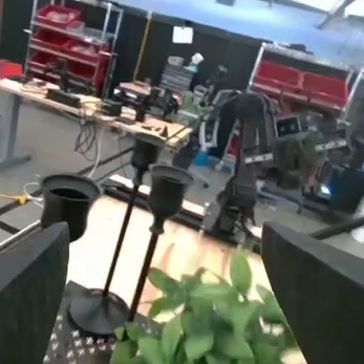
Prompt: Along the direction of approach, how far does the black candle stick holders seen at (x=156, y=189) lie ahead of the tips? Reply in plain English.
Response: In the pointing direction, the distance still to close between the jaws and the black candle stick holders seen at (x=156, y=189) is 0.111 metres.

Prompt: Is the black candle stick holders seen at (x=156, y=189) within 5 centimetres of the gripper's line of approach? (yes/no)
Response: Yes

